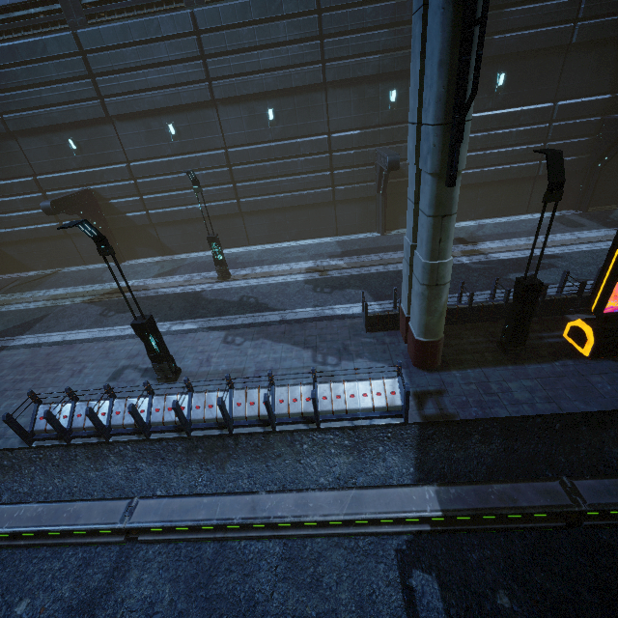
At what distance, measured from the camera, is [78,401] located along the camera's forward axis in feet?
30.4

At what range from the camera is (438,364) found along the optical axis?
31.0ft

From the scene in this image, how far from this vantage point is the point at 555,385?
847 centimetres

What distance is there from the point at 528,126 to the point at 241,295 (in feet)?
59.2

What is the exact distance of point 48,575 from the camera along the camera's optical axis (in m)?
7.13

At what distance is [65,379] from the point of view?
1137 cm

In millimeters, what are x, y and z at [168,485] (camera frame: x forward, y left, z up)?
(8398, 3819, -4790)

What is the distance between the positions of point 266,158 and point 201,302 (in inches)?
368

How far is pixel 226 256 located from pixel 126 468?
13.8 m

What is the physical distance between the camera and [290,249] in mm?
19578

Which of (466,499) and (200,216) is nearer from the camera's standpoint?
(466,499)

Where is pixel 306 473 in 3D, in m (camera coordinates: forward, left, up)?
(8.14, 0.06, -4.34)

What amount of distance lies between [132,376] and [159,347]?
214 cm

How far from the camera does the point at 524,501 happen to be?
655 cm

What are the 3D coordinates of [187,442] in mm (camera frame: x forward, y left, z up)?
(8633, 3386, -3736)

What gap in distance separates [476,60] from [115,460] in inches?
483

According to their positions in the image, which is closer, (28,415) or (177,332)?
(28,415)

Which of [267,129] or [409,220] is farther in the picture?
[267,129]

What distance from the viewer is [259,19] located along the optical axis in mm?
14805

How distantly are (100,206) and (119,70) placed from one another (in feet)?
25.2

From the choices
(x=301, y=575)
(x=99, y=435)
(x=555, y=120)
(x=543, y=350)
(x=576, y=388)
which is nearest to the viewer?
(x=301, y=575)

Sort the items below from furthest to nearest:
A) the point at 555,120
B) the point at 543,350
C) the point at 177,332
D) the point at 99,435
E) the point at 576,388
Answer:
the point at 555,120, the point at 177,332, the point at 543,350, the point at 99,435, the point at 576,388

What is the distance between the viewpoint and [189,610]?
6305mm
